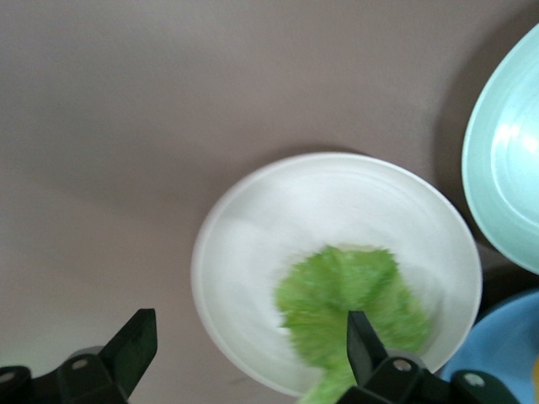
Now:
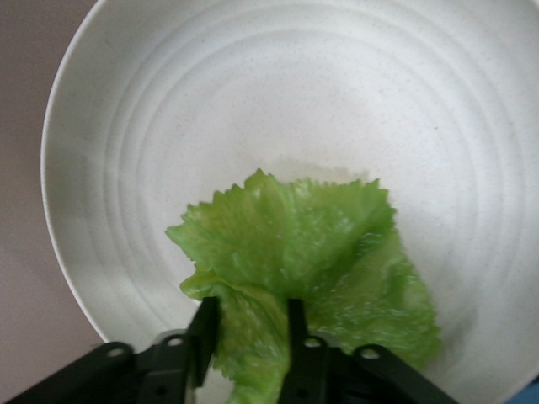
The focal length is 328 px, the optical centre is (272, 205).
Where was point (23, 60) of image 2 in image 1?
[160, 239]
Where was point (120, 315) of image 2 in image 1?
[256, 357]
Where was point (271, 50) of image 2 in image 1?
[295, 205]
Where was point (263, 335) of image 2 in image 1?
[337, 342]
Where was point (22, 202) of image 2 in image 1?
[173, 313]
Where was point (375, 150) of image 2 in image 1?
[360, 234]
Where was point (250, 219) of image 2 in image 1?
[311, 287]
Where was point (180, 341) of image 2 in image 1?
on the gripper
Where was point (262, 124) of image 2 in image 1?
[300, 238]
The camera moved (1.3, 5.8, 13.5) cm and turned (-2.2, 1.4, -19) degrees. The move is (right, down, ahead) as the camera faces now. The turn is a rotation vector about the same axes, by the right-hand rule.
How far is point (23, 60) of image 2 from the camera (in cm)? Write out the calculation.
Same point in image 1: (160, 239)
Lens distortion: small
Corrected for the turn = (160, 239) rotated by (2.2, -1.4, 19) degrees = (148, 187)
Parallax in y = 187 - 60 = 127 px
Pixels from centre = 187 - 205 = -18 px
Depth = (focal length · move down - pixels from centre · move ahead) / parallax = (328 · 5.8 - (-18) · 13.5) / 127 = (1902.4 - (-243)) / 127 = 2145.4 / 127 = 16.9 cm
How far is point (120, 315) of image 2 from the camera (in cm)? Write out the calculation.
Same point in image 1: (256, 357)
Lens distortion: small
Corrected for the turn = (256, 357) rotated by (2.2, -1.4, 19) degrees = (202, 328)
Parallax in x = 202 - 120 = 82 px
Pixels from centre = 202 - 272 = -70 px
Depth = (focal length · move right - pixels from centre · move ahead) / parallax = (328 · 1.3 - (-70) · 13.5) / 82 = (426.4 - (-945)) / 82 = 1371.4 / 82 = 16.7 cm
